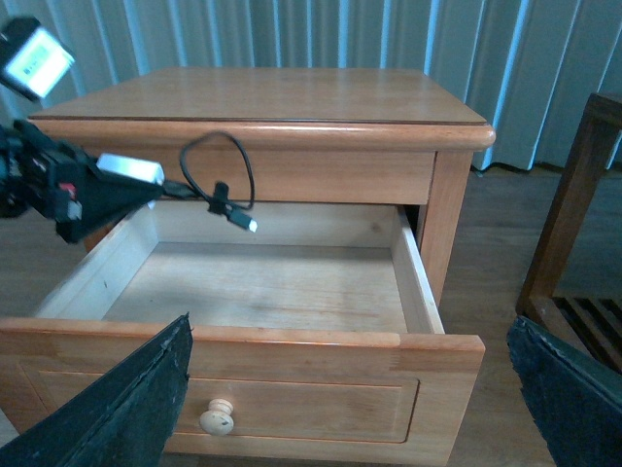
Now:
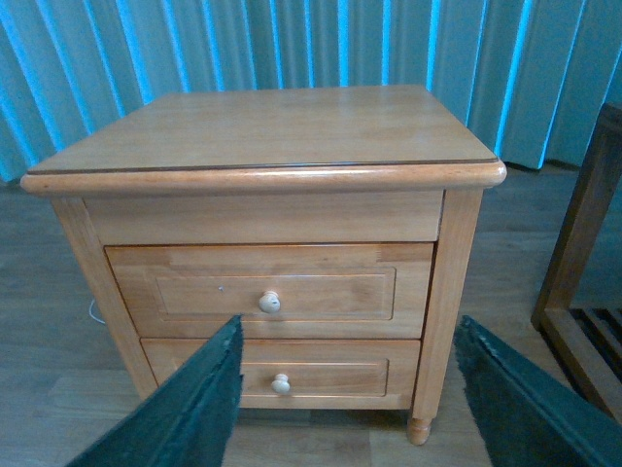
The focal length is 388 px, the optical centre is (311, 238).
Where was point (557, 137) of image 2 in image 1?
[548, 139]
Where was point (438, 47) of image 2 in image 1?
[436, 44]
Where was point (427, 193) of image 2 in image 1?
[419, 154]
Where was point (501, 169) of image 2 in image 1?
[491, 133]
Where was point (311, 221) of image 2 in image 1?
[306, 179]
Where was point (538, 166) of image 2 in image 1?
[528, 168]
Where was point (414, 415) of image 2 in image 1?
hidden
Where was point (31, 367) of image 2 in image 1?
hidden
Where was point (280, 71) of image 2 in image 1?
[279, 60]
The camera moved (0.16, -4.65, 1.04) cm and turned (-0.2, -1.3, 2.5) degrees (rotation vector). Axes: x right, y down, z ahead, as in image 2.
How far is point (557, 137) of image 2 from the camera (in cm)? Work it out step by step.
In image 1: (548, 139)
Lens distortion: small
Without the rotation = (548, 139) rotated by (0.2, 1.3, -2.5) degrees = (556, 126)
Disparity in y = 126 - 137 = -11 px
Pixels from centre = 126 - 238 = -112 px
Depth = (focal length × move down - pixels from centre × move ahead) / disparity = (388 × (-4.65) - (-112) × 1.04) / (-11) = (-1804.2 - (-116.48)) / (-11) = -1687.72 / (-11) = 153.4 cm
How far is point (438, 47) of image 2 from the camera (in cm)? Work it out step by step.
In image 1: (436, 44)
Lens distortion: small
Without the rotation = (436, 44) rotated by (0.2, 1.3, -2.5) degrees = (437, 35)
Disparity in y = 35 - 47 = -12 px
Pixels from centre = 35 - 238 = -203 px
Depth = (focal length × move down - pixels from centre × move ahead) / disparity = (388 × (-4.65) - (-203) × 1.04) / (-12) = (-1804.2 - (-211.12)) / (-12) = -1593.08 / (-12) = 132.8 cm
